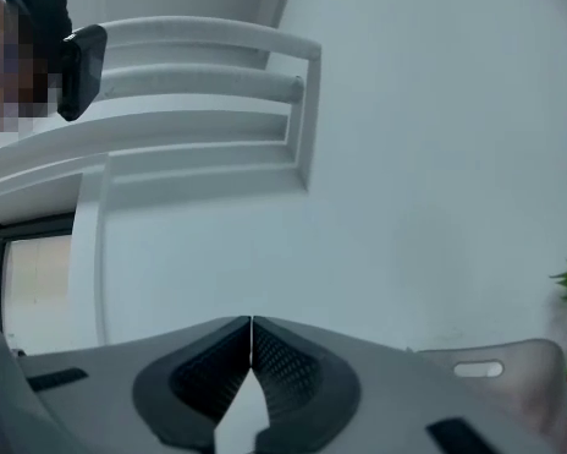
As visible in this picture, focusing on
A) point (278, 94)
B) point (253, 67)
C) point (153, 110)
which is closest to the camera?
point (153, 110)

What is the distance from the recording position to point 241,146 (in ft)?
2.894

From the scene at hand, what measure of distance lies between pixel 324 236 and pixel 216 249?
1.536 feet

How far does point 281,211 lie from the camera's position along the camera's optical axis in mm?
806

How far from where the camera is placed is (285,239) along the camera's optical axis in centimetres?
75.5

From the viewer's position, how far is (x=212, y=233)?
0.646 metres

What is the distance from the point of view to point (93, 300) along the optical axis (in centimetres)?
36.5

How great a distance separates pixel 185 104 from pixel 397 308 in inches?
45.73

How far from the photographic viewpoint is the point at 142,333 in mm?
421

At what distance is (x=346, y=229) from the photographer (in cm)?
69.9

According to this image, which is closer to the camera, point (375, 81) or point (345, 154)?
point (375, 81)

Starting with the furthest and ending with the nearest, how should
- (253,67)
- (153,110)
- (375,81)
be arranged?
(253,67) → (153,110) → (375,81)

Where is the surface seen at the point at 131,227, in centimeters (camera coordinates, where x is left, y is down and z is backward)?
(54.4, 0.1, -52.8)

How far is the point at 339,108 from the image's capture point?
0.614 m

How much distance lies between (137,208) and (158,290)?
32.4cm

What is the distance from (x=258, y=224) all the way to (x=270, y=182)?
23.2 cm

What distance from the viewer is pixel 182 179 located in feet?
2.237

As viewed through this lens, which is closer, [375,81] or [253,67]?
[375,81]

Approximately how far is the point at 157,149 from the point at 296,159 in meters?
0.692

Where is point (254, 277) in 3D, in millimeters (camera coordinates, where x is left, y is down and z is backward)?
(100, 181, -644)

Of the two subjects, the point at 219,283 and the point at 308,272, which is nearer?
the point at 219,283

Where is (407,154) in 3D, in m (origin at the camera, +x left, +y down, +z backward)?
(-0.338, -0.189, -0.444)

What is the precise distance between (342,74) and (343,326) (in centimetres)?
95.6
